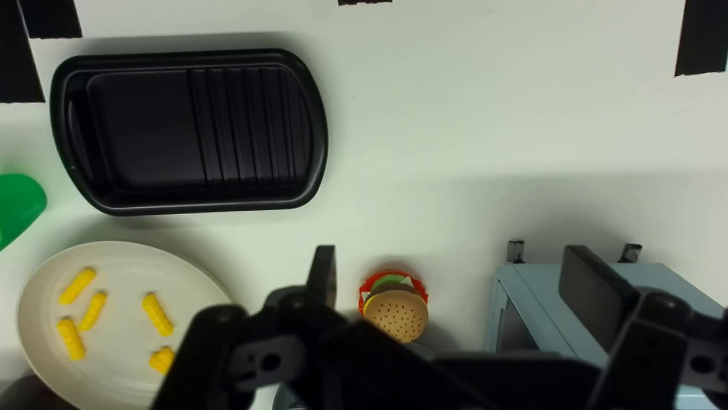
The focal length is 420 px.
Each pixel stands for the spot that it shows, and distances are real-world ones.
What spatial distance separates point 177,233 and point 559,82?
42.9 centimetres

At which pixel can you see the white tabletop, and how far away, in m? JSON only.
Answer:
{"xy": [432, 131], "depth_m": 0.423}

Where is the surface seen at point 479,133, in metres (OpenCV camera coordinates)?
(0.115, -0.074, 0.425)

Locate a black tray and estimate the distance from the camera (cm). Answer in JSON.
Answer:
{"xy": [150, 131], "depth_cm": 41.7}

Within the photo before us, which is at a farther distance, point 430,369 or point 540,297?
point 540,297

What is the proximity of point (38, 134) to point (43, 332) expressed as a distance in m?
0.231

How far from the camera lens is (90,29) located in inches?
15.24

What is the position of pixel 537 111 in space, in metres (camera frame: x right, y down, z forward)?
(0.171, -0.095, 0.417)

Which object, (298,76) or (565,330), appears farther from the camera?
(298,76)

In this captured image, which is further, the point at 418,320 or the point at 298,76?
the point at 418,320

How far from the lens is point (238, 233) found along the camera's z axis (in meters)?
0.462

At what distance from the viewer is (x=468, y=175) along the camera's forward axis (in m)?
0.441

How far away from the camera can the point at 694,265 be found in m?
0.482

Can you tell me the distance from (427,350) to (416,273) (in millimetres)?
105

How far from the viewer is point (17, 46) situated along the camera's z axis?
39.2 cm

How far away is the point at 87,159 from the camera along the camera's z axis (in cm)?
41.0

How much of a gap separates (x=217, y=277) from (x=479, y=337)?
0.323 metres

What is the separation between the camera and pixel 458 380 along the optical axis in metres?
0.079

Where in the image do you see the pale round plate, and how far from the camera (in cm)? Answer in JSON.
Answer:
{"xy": [117, 364], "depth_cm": 51.5}

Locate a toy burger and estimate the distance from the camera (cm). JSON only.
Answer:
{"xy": [397, 315], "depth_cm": 43.2}

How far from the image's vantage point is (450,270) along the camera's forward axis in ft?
1.579
